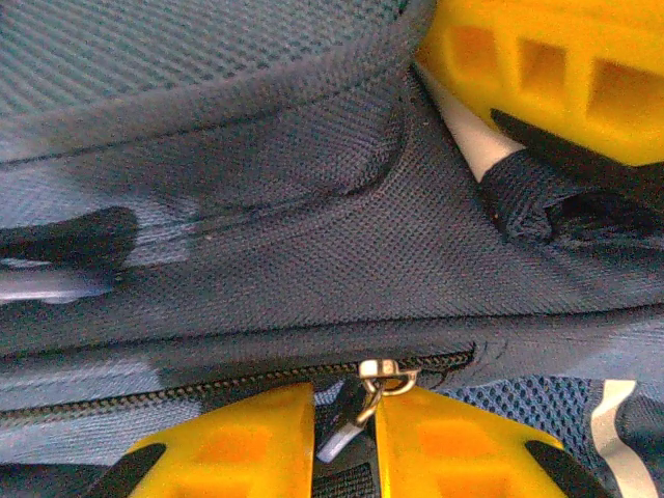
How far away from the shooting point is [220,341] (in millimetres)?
73

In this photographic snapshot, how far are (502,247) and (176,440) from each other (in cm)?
7.0

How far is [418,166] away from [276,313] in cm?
3.8

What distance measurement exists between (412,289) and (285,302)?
0.94 inches

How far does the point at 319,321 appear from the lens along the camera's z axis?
7.7 centimetres

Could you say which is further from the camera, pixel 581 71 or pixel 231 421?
pixel 231 421

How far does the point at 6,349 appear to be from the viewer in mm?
71

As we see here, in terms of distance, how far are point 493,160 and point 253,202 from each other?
4.2cm

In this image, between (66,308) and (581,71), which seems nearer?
(581,71)

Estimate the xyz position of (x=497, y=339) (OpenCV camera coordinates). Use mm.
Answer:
(34, 19, 86)

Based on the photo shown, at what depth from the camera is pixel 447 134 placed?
0.079 meters

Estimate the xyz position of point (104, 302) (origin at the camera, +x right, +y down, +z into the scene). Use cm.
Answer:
(-4.0, 0.9, 6.9)

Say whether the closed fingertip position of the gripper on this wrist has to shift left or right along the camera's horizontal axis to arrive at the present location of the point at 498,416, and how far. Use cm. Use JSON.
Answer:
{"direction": "right", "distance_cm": 2.7}

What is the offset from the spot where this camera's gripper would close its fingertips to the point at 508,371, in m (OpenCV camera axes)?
(0.039, -0.006, 0.002)

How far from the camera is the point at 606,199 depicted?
6.4 cm

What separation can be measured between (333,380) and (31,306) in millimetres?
57

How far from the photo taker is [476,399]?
0.355ft

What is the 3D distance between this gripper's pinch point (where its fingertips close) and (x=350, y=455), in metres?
0.011

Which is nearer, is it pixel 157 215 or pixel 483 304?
pixel 157 215

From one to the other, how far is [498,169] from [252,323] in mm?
51

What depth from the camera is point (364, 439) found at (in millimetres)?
86

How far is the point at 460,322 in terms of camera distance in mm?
84

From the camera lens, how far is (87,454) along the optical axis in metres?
0.080

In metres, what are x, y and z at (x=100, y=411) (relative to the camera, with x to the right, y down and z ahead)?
(-0.044, 0.030, 0.074)
